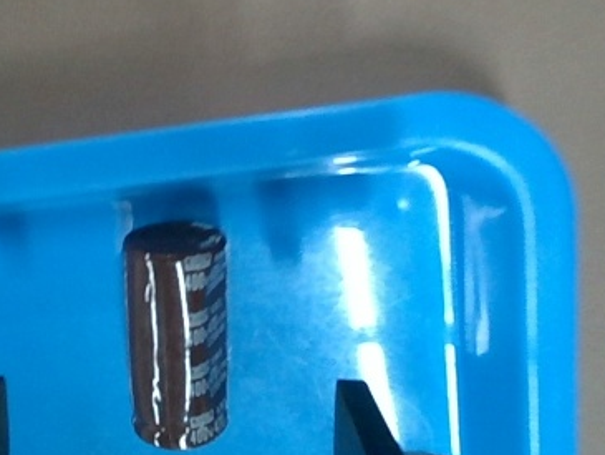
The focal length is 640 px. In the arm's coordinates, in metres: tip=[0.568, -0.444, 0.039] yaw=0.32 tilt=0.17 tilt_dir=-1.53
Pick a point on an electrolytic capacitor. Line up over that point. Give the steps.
Electrolytic capacitor: at (176, 336)
Spot straight below the gripper: (176, 384)
Offset right in the image ≈ 0.000 m
Offset up in the image ≈ 0.016 m
Image right, in the arm's axes = (cos(yaw), sin(yaw)) = (cos(0.32), sin(0.32)) = (0.949, 0.315)
Image up, in the arm's axes = (-sin(yaw), cos(yaw)) = (-0.315, 0.949)
Move = offset right × image right + offset up × image up = 0.000 × (0.949, 0.315) + 0.016 × (-0.315, 0.949) = (-0.005, 0.015) m
New position = tip + move = (0.568, -0.444) + (-0.005, 0.015) = (0.563, -0.429) m
Distance to move = √((-0.005)² + 0.015²) = 0.016 m
Already lined up (within 0.02 m)? 0.016 < 0.02, so yes
